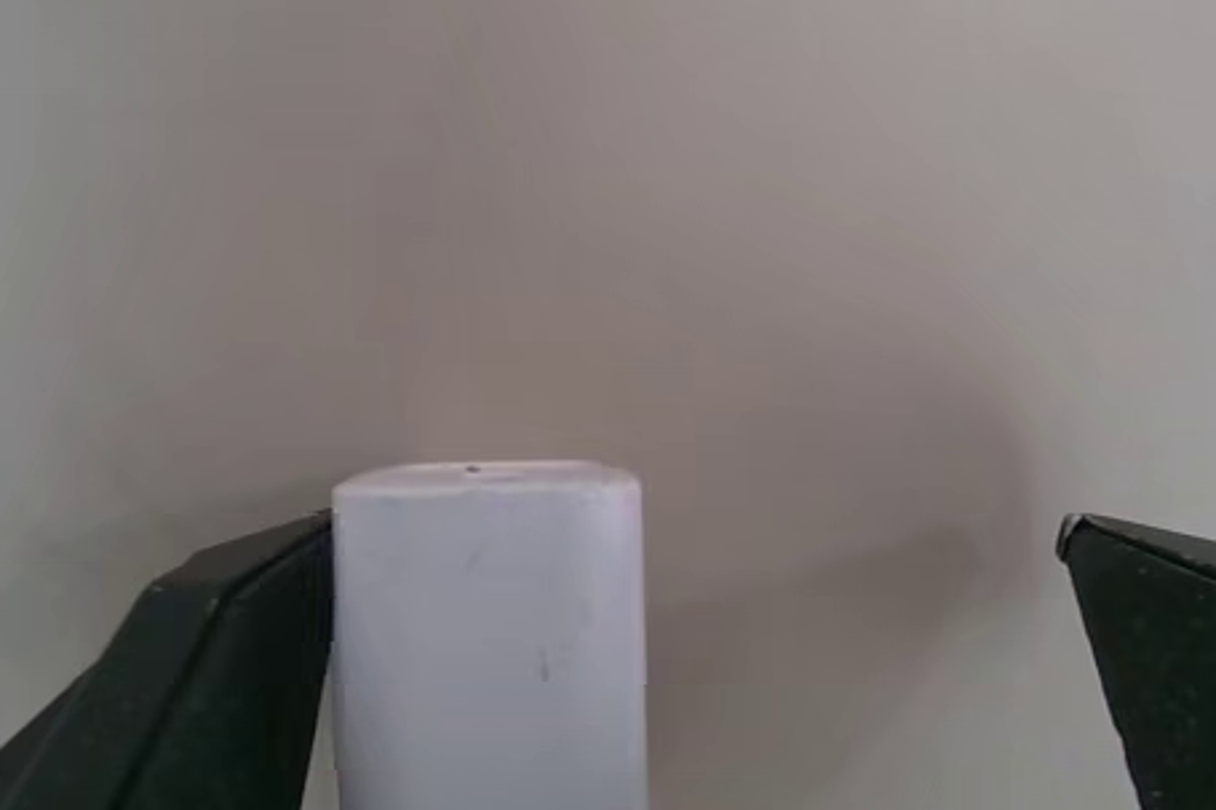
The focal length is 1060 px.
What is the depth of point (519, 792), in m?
0.079
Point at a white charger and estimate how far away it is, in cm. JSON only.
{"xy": [493, 765], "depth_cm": 7.9}
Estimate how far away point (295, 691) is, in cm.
8.6
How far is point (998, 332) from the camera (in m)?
0.111
